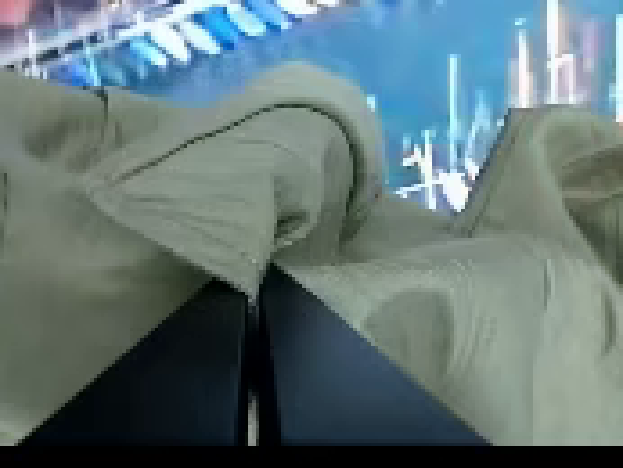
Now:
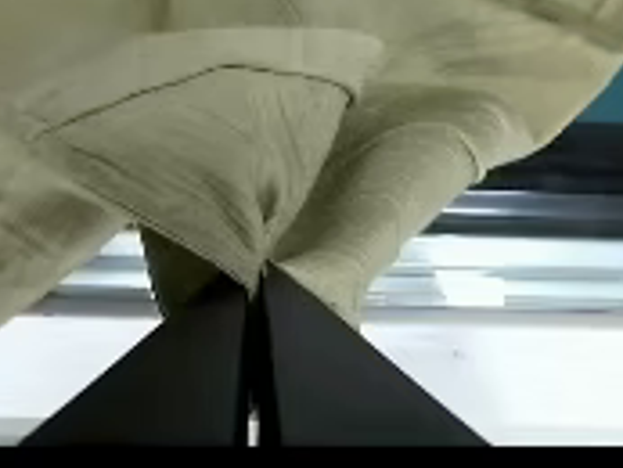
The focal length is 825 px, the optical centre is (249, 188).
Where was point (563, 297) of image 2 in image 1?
out of view
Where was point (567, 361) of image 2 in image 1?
out of view
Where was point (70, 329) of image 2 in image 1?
out of view
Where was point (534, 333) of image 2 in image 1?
out of view
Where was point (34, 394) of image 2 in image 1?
out of view
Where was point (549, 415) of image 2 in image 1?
out of view
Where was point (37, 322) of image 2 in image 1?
out of view
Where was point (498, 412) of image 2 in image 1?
out of view
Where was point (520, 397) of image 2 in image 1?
out of view
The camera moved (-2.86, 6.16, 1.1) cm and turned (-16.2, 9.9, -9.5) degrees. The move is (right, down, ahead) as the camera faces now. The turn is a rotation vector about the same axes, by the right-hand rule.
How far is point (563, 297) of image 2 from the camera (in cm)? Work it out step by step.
In image 1: out of view, so can't triangulate
Depth: about 41.2 cm
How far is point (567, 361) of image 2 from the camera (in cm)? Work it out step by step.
In image 1: out of view, so can't triangulate
Depth: about 42.5 cm
